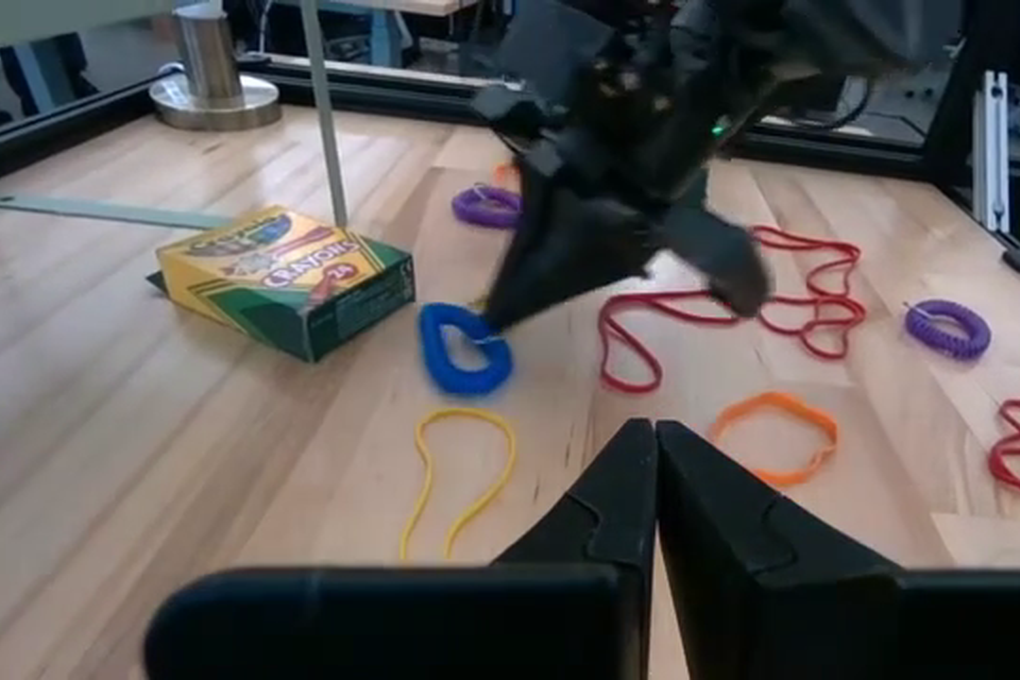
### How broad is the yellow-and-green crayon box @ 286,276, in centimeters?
About 11 centimeters.

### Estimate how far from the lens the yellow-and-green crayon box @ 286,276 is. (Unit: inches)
The depth is 11 inches.

